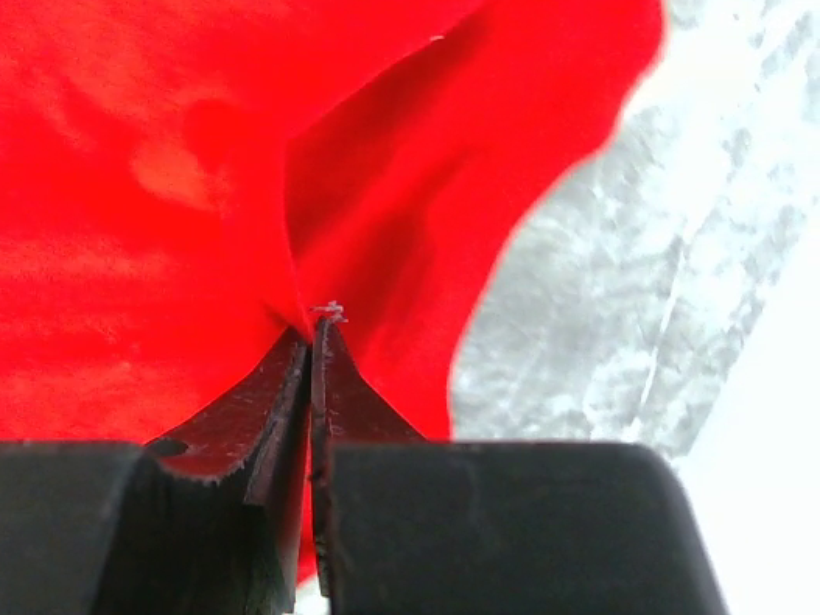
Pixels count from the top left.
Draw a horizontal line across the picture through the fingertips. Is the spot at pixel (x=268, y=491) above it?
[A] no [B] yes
A
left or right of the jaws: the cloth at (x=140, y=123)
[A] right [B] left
B
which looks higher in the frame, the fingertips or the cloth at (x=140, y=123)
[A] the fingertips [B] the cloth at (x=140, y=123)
B
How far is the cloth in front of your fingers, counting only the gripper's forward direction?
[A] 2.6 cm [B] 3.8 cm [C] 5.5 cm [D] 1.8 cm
B
